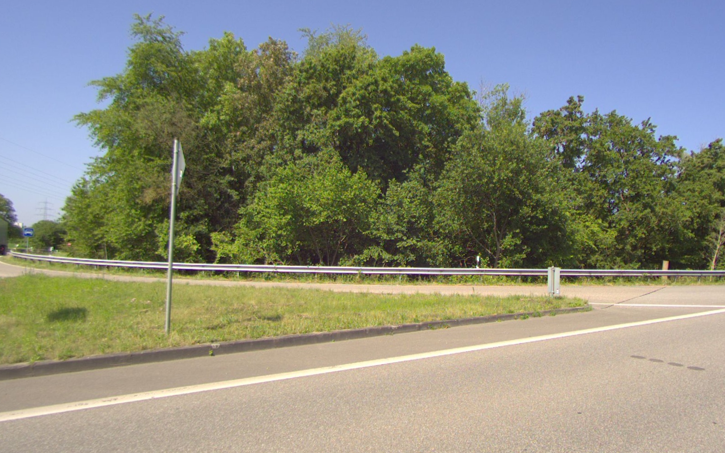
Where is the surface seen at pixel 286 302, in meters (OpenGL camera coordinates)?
(-1.66, -1.61, -9.92)

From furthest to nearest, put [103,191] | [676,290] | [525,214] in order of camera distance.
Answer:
[103,191] > [525,214] > [676,290]

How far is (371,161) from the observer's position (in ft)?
104

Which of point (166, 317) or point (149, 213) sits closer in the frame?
point (166, 317)

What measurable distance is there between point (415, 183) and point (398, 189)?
19.2ft

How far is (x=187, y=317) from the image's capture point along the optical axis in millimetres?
7949

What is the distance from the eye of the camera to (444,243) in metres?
29.9

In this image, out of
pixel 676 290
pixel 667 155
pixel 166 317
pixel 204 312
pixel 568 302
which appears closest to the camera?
pixel 166 317

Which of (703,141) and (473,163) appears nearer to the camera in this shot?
(473,163)

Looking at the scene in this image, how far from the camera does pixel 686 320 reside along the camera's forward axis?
9.70 meters

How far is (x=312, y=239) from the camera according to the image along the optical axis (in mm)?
28818

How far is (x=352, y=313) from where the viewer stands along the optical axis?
8.76 m

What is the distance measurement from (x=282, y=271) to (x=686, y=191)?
38925 millimetres

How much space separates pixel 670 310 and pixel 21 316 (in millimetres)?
13911

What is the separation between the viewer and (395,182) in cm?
3354

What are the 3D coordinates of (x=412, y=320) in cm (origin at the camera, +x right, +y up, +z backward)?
(96, -173, -854)

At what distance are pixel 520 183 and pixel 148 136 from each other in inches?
1035

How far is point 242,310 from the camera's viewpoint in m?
8.24

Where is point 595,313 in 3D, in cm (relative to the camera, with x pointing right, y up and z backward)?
(559, -201, -1057)

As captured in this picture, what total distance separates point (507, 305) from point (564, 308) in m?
2.01

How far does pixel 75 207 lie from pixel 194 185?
15006 mm

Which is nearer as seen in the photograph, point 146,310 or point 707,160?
point 146,310

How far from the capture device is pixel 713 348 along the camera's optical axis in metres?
6.85
